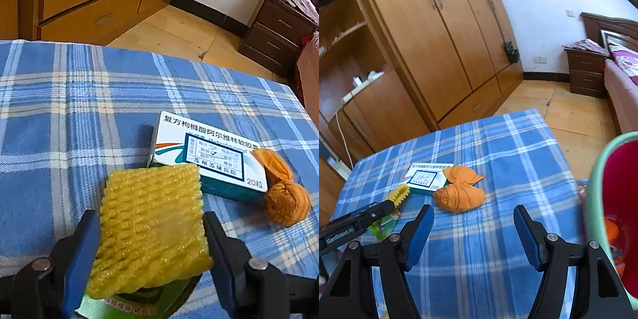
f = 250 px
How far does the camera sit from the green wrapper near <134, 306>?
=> Approximately 10.9 cm.
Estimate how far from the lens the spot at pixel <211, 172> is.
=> 16.3 cm or so.
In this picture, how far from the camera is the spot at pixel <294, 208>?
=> Roughly 15.9 cm from the viewpoint.
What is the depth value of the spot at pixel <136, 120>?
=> It's roughly 19.5 cm from the lens.
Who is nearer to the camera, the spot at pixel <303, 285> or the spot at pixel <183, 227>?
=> The spot at pixel <303, 285>, it seems.
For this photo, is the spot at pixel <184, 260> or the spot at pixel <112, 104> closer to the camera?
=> The spot at pixel <184, 260> is nearer the lens.
